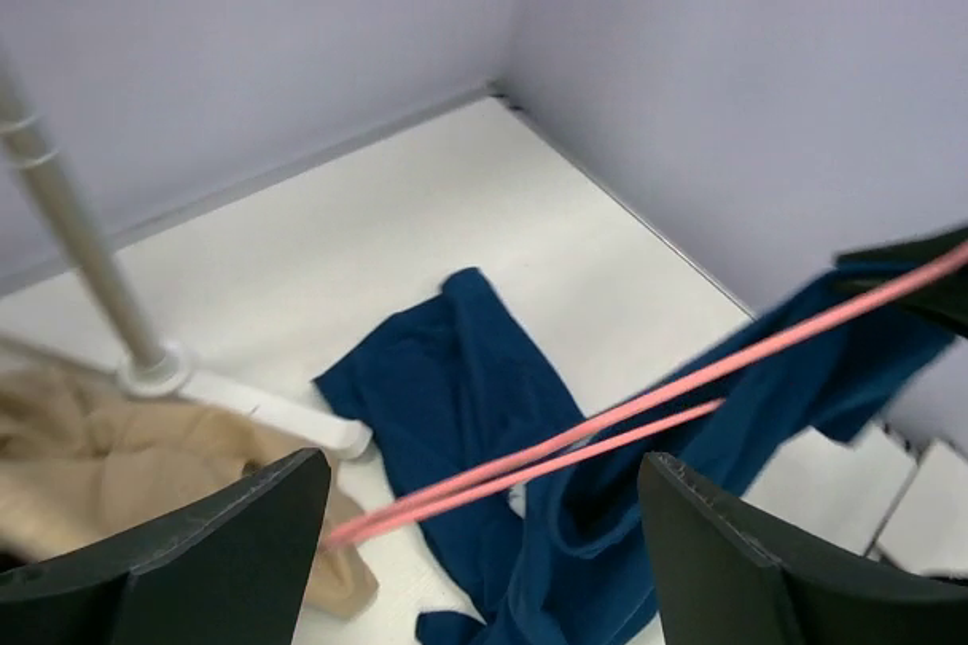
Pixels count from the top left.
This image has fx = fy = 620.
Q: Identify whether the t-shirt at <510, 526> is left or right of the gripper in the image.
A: right
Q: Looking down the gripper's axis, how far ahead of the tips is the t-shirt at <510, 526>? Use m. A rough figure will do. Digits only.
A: 0.16
